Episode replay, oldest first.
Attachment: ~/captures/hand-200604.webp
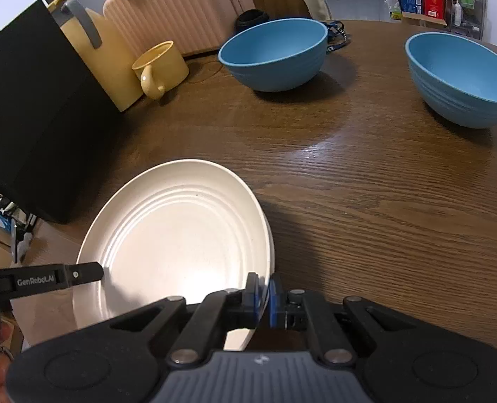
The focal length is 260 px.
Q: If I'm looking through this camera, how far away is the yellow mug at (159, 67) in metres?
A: 0.423 metres
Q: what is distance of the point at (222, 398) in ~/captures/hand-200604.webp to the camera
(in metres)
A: 0.040 metres
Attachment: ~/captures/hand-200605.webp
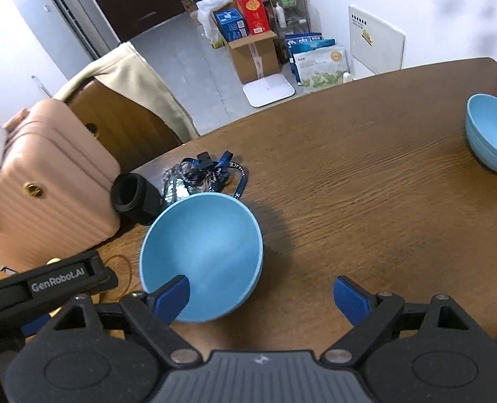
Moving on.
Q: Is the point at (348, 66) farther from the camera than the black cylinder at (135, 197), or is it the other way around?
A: the point at (348, 66)
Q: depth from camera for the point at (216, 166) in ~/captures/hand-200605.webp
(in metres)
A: 0.382 metres
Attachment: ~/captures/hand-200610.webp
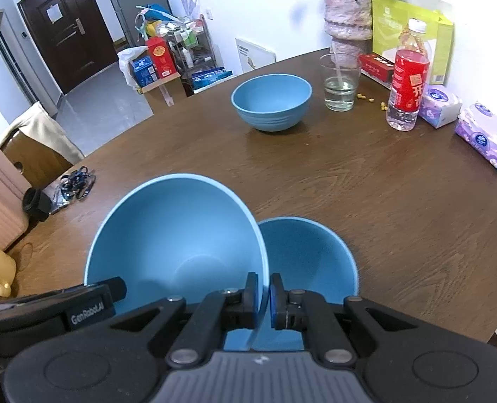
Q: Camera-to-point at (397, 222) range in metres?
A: 0.336 metres
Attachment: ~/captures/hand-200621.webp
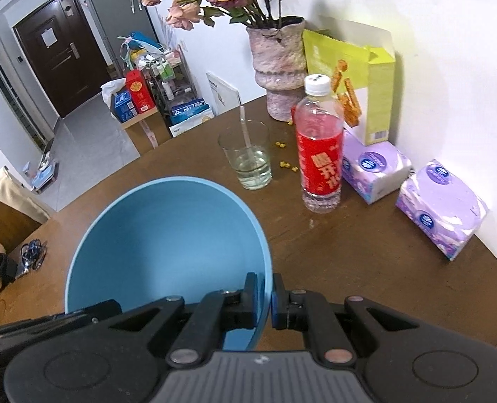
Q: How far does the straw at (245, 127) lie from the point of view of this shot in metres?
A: 0.457 metres
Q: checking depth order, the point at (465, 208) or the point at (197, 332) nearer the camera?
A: the point at (197, 332)
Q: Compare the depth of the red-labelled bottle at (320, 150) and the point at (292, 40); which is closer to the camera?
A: the red-labelled bottle at (320, 150)
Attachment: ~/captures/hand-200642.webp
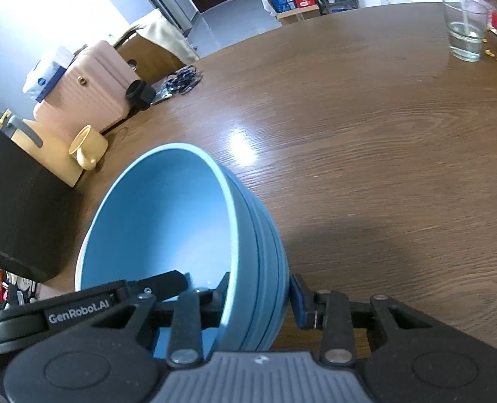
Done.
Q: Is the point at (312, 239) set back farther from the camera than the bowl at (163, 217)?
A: yes
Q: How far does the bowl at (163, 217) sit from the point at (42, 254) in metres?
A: 0.520 metres
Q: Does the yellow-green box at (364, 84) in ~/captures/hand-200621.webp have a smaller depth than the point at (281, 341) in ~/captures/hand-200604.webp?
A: no
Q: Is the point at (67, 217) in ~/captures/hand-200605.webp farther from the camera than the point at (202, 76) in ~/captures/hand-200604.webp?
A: no
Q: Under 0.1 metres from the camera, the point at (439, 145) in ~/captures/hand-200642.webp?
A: no
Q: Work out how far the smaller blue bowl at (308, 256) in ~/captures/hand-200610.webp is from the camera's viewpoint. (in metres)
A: 0.300 metres
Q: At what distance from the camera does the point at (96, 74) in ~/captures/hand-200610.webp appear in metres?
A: 3.693 metres
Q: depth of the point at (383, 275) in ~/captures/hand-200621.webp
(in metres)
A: 0.332 metres
